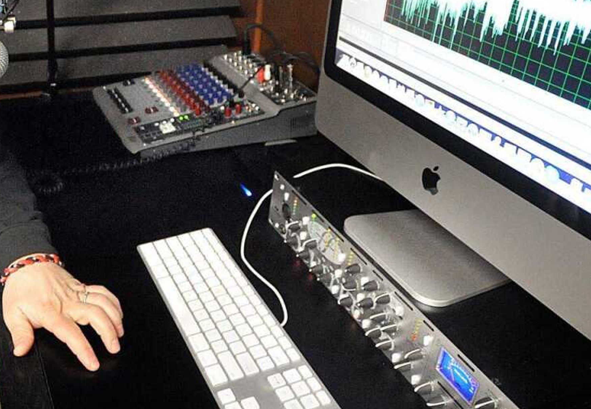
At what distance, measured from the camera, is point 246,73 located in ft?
4.57

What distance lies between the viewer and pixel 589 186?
2.35ft

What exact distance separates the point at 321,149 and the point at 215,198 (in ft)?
0.68

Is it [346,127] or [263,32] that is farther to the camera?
[263,32]

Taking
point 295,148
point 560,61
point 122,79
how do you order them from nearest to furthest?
point 560,61 → point 295,148 → point 122,79

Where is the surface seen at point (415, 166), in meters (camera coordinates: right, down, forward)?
(0.15, -0.05, 0.92)

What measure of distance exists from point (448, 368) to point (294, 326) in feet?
0.64

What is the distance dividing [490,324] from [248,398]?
0.93 ft

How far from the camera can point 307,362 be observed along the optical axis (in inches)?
32.2

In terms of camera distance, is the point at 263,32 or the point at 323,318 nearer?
the point at 323,318

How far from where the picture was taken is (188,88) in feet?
4.50

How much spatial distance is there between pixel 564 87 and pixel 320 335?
0.39 m

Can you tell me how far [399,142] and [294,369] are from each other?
1.08 ft

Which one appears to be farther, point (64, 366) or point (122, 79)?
point (122, 79)

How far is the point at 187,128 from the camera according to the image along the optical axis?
1258 millimetres

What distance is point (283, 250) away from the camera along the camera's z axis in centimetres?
103

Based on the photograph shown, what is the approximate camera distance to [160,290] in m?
0.91

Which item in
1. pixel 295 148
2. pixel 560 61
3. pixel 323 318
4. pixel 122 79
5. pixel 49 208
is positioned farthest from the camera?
pixel 122 79

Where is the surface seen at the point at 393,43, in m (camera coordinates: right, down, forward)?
(0.12, -0.21, 0.92)

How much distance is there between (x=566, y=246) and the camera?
0.75 metres

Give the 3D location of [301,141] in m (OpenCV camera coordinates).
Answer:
(0.01, -0.13, 1.37)

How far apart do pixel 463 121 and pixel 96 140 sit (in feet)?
2.39

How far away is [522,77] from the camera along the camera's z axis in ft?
2.51
